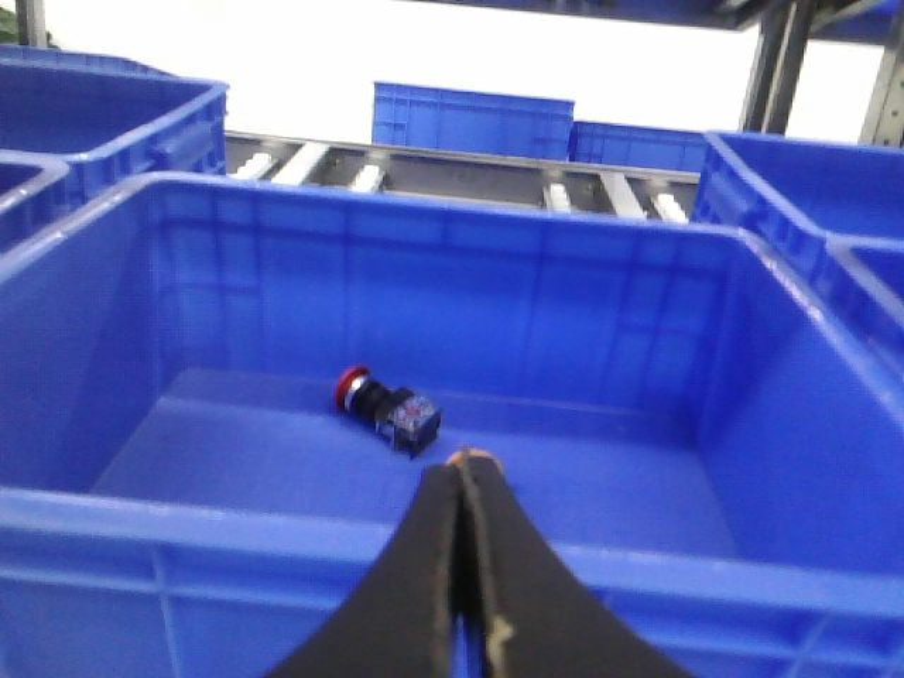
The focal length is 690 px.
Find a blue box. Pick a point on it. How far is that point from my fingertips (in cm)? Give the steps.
Where the fingertips would meet: at (465, 513), depth ~ 11.7 cm
Blue box: at (413, 116), depth ~ 148.3 cm
Forward = object depth - fingertip depth = 148.3 - 11.7 = 136.6 cm
Right of the fingertips ~ -7.7 cm
Down from the fingertips ~ -47.1 cm
Straight-line distance = sqrt(forward**2 + right**2 + down**2) = sqrt(136.6**2 + (-7.7)**2 + (-47.1)**2) = 144.7 cm
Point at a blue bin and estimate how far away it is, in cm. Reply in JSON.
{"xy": [695, 431], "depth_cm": 52.0}
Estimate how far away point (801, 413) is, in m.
0.38
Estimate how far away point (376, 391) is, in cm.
50.3
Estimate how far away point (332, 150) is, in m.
1.14
